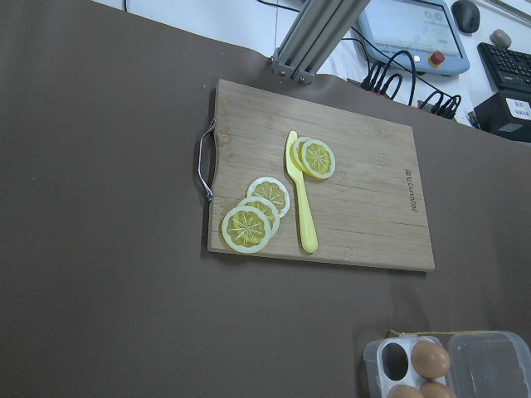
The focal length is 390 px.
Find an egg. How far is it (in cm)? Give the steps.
Position in the image: (430, 358)
Edge pixels: (411, 359), (450, 359)
Size in pixels = 450 - 411 = 39 px
Physical size ~ 4.4 cm
Distance from the camera = focal length * physical size / size in pixels = 390 * 4.4 / 39 = 44.0 cm
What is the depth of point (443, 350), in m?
0.462
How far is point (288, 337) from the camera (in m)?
0.454
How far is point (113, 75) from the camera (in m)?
0.487
